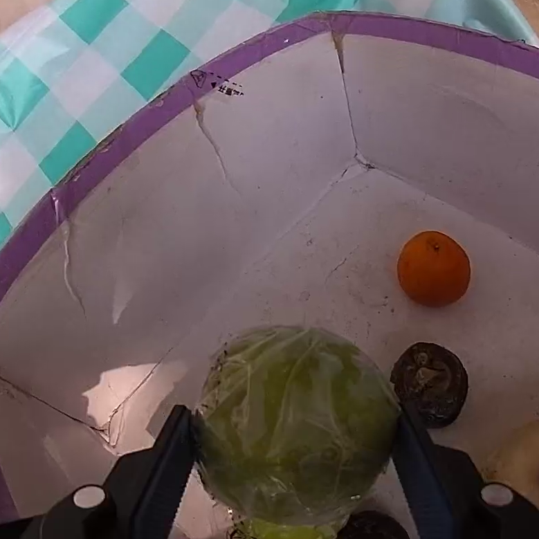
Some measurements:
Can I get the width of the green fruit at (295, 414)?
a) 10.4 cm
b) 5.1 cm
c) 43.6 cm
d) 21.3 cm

b

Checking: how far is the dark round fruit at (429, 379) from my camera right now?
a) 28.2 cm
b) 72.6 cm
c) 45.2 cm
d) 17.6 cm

d

